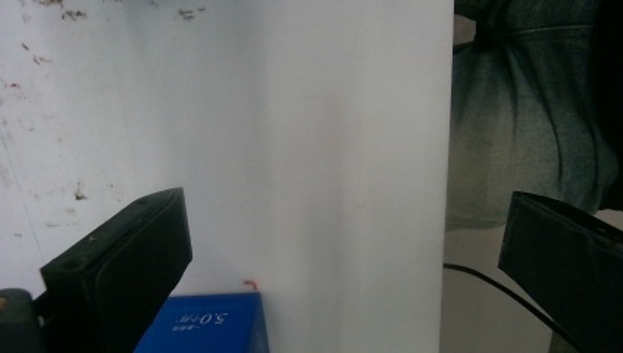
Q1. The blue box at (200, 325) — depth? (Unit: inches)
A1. About 8.2 inches from the camera.

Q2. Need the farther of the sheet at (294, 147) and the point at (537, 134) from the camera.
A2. It would be the point at (537, 134).

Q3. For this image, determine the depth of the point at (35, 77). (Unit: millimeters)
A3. I'd say 200 millimeters.

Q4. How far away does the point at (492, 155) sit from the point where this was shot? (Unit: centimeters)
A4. 31.6 centimeters, roughly.

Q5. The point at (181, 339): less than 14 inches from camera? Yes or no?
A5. yes

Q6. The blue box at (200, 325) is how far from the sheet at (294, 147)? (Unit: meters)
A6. Just about 0.133 meters.

